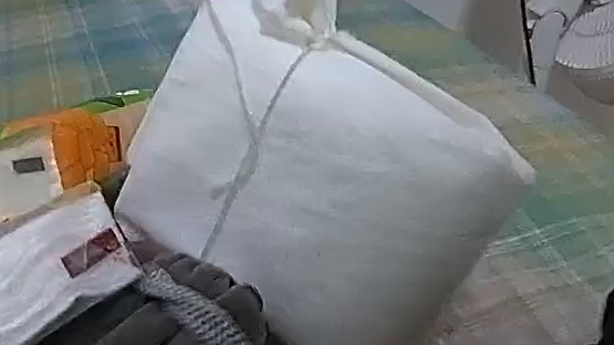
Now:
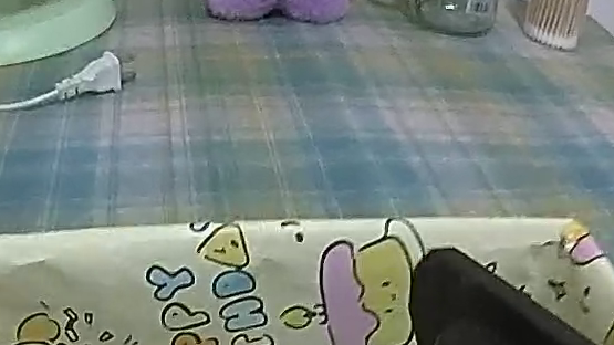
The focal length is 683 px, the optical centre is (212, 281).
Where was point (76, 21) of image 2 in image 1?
out of view
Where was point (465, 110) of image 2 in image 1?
[9, 28]
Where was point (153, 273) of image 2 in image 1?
out of view
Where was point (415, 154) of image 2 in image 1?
out of view
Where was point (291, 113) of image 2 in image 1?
out of view
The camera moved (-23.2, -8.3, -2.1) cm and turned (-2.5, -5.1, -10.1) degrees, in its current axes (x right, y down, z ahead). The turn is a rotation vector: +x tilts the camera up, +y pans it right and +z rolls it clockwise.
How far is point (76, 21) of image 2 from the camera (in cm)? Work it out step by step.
Match in image 1: out of view, so can't triangulate
Estimated depth: about 48.9 cm
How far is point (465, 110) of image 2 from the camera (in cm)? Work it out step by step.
Match in image 1: (9, 28)
Lens distortion: too large to triangulate
Estimated depth: about 42.6 cm
